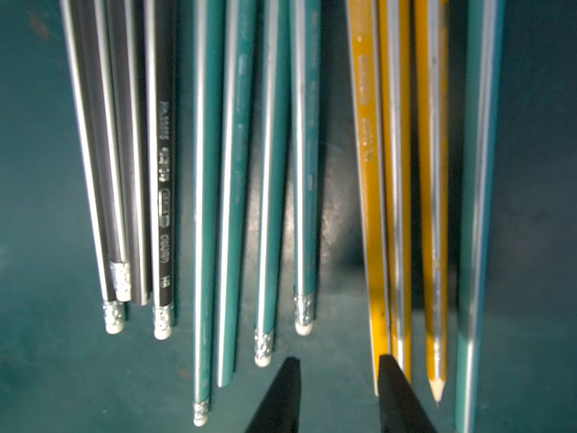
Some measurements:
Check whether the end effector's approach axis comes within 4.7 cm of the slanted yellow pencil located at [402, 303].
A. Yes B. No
A. Yes
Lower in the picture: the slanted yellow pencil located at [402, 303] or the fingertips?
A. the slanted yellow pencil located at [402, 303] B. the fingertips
B. the fingertips
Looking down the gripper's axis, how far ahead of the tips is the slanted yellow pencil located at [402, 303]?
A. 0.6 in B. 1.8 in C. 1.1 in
A. 0.6 in
